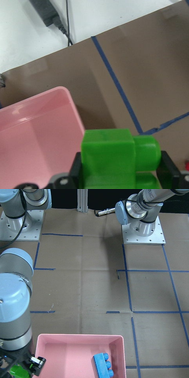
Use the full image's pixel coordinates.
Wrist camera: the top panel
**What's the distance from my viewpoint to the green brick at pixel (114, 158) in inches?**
Measured from the camera, the green brick at pixel (114, 158) is 5.0 in away.

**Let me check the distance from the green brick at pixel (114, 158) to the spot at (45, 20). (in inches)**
The Euclidean distance from the green brick at pixel (114, 158) to the spot at (45, 20) measures 17.6 in.

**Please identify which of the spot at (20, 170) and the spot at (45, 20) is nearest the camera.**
Comparing the spot at (20, 170) and the spot at (45, 20), the smaller distance from the camera belongs to the spot at (20, 170).

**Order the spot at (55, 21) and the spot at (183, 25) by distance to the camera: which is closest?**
Comparing the spot at (55, 21) and the spot at (183, 25), the smaller distance from the camera belongs to the spot at (183, 25).

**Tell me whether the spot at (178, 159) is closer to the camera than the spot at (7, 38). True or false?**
True.

